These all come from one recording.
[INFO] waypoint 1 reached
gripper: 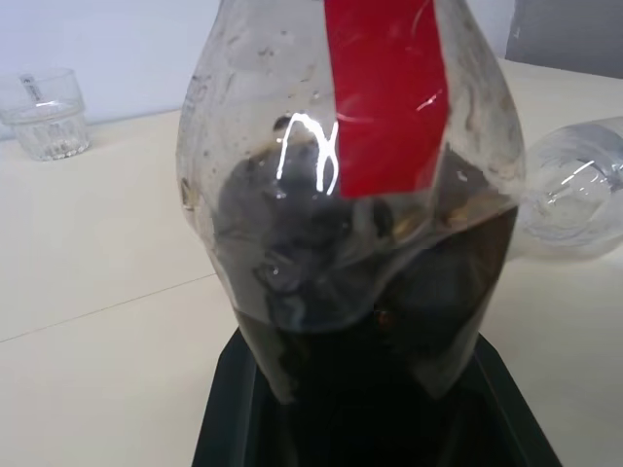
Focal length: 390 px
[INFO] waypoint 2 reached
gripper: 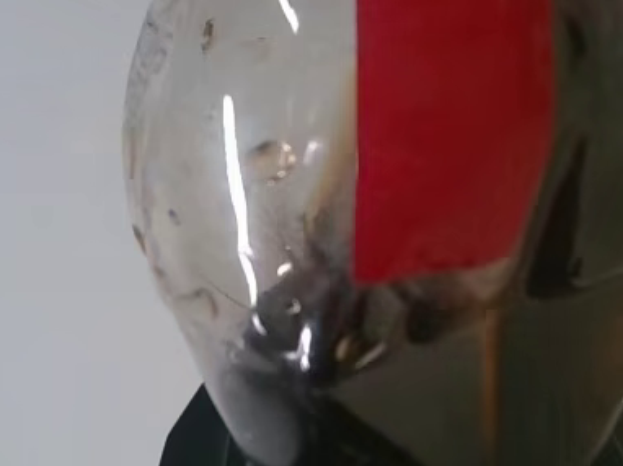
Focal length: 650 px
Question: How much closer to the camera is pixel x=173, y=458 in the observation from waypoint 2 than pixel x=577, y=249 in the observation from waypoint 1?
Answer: 6.2 inches

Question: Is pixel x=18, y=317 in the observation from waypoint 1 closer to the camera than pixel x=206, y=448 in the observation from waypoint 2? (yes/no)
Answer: No

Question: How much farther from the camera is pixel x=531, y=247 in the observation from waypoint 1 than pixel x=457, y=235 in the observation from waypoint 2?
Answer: 6.1 inches

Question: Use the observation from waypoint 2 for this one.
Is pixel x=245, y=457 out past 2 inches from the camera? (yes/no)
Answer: Yes

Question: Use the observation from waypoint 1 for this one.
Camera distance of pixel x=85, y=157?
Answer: 16.0 inches

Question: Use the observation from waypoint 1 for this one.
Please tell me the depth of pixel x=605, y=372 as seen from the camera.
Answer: 6.3 inches

